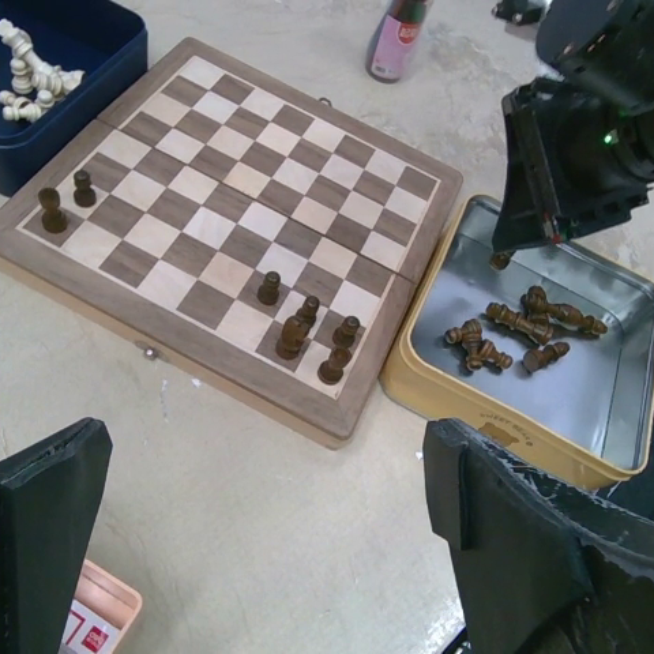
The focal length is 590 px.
Along the gripper's pointing direction, the board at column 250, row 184 lies ahead of the fingertips by 32.2 centimetres.
The forward distance from the fingertips along the gripper's pointing direction to the dark brown pawn at column 48, row 196 is 24.4 centimetres.
In the left-right direction, the board is displaced from the claw by 3.5 centimetres to the left.
Aligning the TCP with the dark brown pawn at column 48, row 196 requires a shift to the left.
